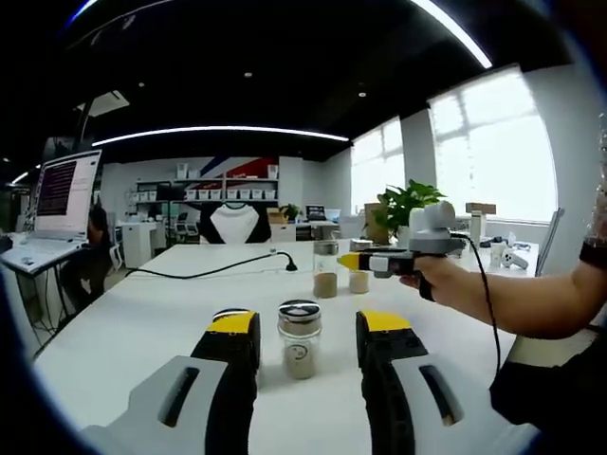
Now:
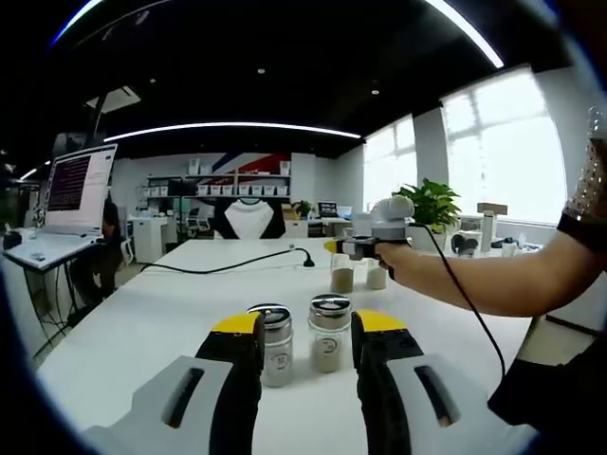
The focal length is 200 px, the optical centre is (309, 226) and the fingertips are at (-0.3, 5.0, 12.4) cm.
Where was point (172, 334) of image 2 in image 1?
[159, 338]
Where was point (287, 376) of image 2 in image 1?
[261, 381]
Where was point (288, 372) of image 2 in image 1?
[263, 377]
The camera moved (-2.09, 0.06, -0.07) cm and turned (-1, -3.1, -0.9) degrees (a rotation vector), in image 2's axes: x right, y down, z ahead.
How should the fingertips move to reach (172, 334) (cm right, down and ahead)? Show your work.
Match in image 1: (159, 338)
Lens distortion: too large to triangulate
Depth by eye ≈ 21.9 cm
Right of the camera ≈ -21.1 cm
Down from the camera ≈ 16.6 cm
Offset = (right, down, depth) − fingertips = (-21.1, 16.6, 21.9) − (-0.3, 5.0, 12.4) = (-20.8, 11.6, 9.5) cm
If I closed now, would that point be between the fingertips? no
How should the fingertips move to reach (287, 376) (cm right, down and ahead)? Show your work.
Match in image 1: (261, 381)
Lens distortion: too large to triangulate
Depth by eye ≈ 16.8 cm
Right of the camera ≈ -2.3 cm
Down from the camera ≈ 16.1 cm
Offset = (right, down, depth) − fingertips = (-2.3, 16.1, 16.8) − (-0.3, 5.0, 12.4) = (-2.0, 11.1, 4.4) cm
If I closed now, would that point be between the fingertips? no
